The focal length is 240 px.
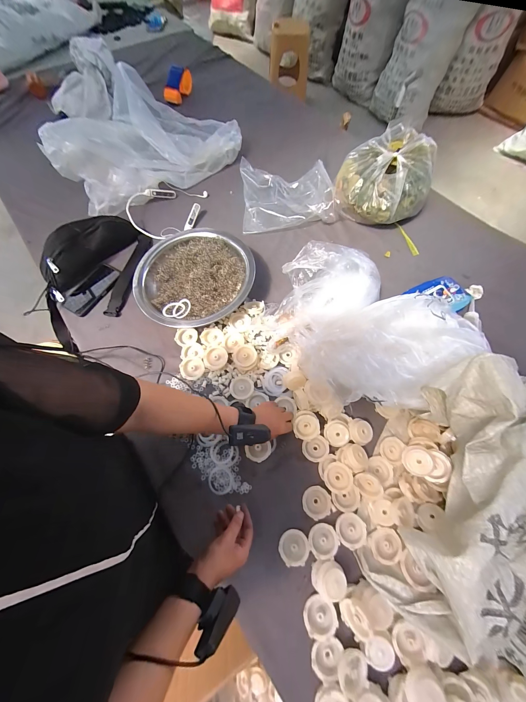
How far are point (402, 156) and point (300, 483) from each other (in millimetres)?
882

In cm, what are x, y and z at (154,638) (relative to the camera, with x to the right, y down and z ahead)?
(-12.7, 33.6, 28.4)

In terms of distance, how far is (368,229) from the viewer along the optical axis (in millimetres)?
783

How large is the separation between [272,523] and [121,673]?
0.268 metres

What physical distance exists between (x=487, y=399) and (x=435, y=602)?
1.058 ft

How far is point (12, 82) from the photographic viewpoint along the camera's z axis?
1152 millimetres

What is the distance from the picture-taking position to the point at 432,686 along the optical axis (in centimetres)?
35.5

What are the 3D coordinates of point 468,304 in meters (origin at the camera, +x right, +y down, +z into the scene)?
(0.539, -0.121, 0.635)

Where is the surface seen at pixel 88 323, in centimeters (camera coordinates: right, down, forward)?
(-47.2, -7.4, 65.5)

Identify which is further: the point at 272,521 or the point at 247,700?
the point at 247,700

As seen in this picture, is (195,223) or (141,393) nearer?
(141,393)

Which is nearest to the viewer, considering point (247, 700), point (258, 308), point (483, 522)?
point (483, 522)

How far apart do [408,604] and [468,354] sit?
1.356 feet

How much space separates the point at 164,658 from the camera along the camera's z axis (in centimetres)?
27.1

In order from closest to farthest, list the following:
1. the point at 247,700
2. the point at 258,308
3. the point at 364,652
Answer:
1. the point at 364,652
2. the point at 258,308
3. the point at 247,700

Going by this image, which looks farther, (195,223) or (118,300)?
(195,223)

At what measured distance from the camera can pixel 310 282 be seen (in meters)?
0.572

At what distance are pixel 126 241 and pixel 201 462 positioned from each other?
68.5 centimetres

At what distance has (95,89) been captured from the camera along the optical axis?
0.933m

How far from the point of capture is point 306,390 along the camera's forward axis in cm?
51.5

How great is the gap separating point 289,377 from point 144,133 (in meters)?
1.003

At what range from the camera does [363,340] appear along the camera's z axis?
1.448ft

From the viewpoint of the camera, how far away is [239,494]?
0.494 m
